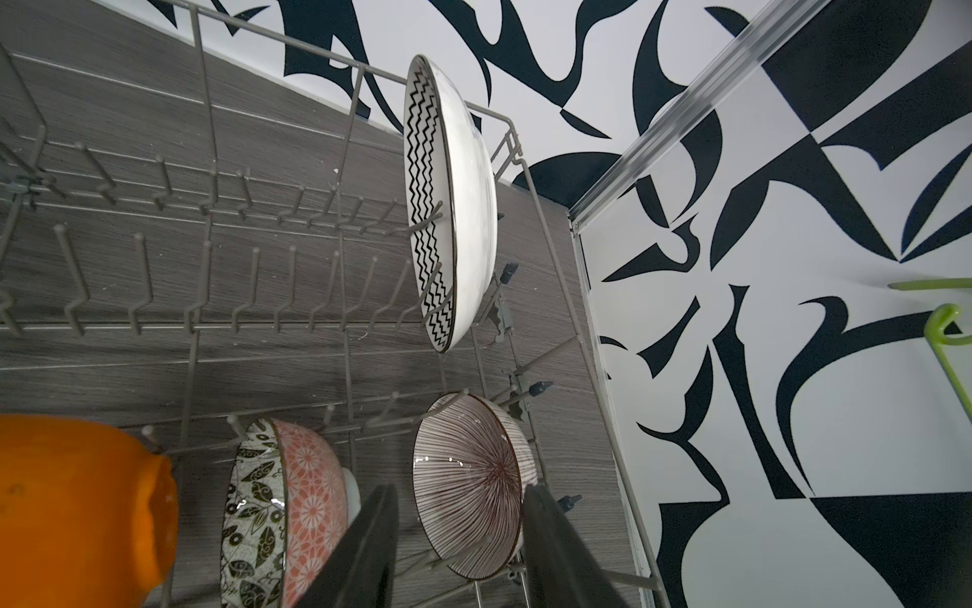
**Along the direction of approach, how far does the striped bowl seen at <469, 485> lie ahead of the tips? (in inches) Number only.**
4.5

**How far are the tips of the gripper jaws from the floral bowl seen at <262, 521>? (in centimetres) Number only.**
21.9

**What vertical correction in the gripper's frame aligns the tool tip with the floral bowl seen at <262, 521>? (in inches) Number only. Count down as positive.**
5.6

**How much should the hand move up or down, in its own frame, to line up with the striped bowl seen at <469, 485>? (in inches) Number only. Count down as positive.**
5.6

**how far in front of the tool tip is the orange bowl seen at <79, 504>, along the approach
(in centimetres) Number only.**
2.4

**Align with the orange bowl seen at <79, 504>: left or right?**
left

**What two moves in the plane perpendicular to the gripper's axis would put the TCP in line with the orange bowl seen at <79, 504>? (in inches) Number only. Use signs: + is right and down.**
[-6.1, 1.5]

